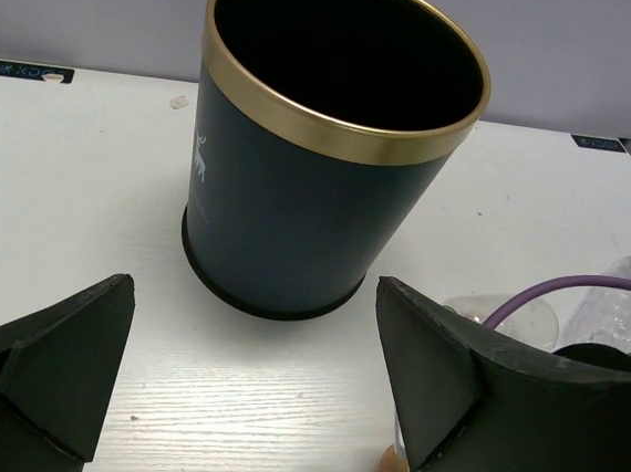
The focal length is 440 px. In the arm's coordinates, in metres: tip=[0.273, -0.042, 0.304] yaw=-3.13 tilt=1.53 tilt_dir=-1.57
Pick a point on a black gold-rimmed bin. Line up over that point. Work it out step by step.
Black gold-rimmed bin: pixel (344, 88)
Where the gripper would land: (189, 452)
Error right in the image ≈ 0.112 m
Error up in the image ≈ 0.322 m
Image right, in the arm's axes = (cos(yaw), sin(yaw)) = (cos(-3.13), sin(-3.13)) = (-1.000, -0.012)
Image up, in the arm's axes = (-sin(yaw), cos(yaw)) = (0.012, -1.000)
Move = error right × image right + error up × image up = 0.112 × (-1.000, -0.012) + 0.322 × (0.012, -1.000) = (-0.108, -0.323) m
Goal = tip + move = (0.273, -0.042) + (-0.108, -0.323) = (0.165, -0.365) m
Distance to move = √((-0.108)² + (-0.323)²) = 0.341 m
Lined up before moving (within 0.02 m)? 0.341 ≥ 0.02, so no
